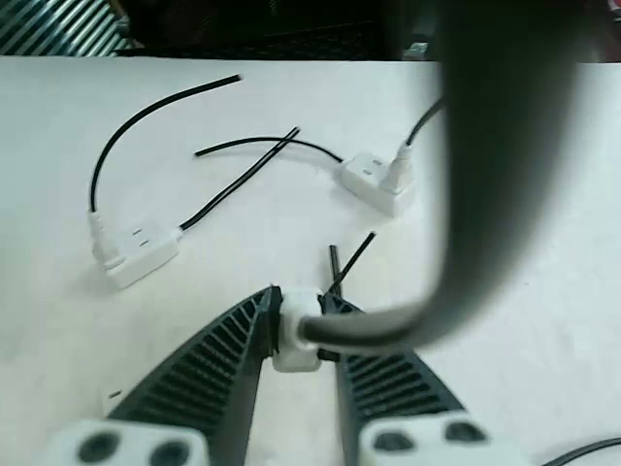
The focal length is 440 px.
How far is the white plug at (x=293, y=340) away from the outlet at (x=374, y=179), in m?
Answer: Around 0.201 metres.
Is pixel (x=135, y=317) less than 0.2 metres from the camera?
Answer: nope
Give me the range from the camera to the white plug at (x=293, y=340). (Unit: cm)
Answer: That's 12.3 centimetres.
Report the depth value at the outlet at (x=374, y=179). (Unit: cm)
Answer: 30.7 centimetres, roughly.
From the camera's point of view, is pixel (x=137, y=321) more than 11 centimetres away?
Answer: yep
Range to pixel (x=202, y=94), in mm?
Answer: Somewhere near 403 millimetres.
